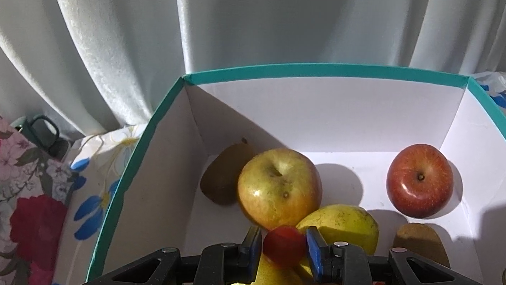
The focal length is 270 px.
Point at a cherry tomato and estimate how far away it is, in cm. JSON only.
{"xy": [284, 244], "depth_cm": 13.8}
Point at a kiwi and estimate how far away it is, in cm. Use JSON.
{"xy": [218, 182], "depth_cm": 23.9}
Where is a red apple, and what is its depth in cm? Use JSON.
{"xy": [420, 176], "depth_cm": 20.6}
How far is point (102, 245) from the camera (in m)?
0.118
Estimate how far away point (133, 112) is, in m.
0.333
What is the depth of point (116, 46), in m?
0.246
